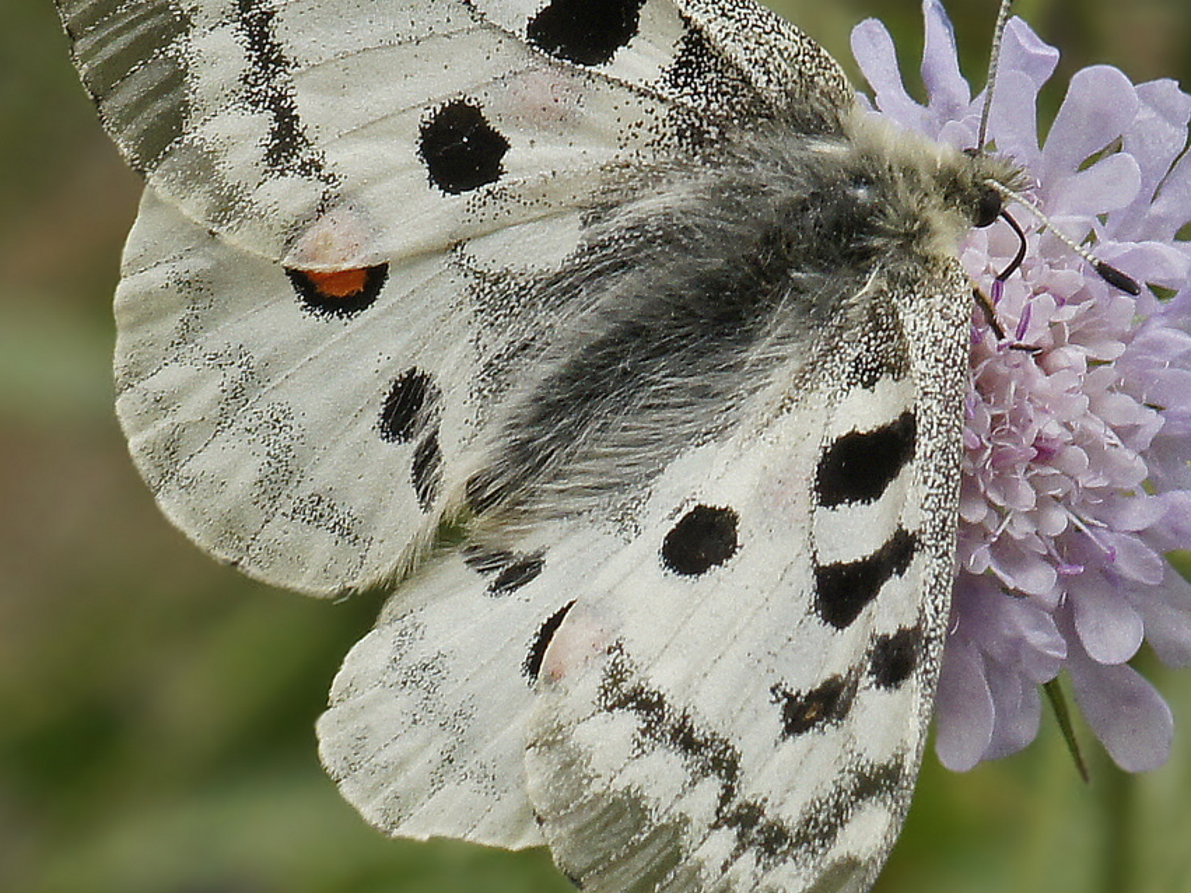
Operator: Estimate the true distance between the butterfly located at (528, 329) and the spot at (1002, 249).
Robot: 2.1 centimeters
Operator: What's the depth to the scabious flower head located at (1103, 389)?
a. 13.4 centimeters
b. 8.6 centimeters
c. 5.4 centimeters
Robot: a
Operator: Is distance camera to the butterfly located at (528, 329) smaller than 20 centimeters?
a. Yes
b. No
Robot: a
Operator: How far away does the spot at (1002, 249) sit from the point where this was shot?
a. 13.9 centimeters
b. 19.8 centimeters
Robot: a
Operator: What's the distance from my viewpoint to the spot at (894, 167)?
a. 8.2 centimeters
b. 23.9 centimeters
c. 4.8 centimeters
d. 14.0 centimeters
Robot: d
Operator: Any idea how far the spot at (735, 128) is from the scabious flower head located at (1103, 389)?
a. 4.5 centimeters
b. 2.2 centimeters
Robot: b
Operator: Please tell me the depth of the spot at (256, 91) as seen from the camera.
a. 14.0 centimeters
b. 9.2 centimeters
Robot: a
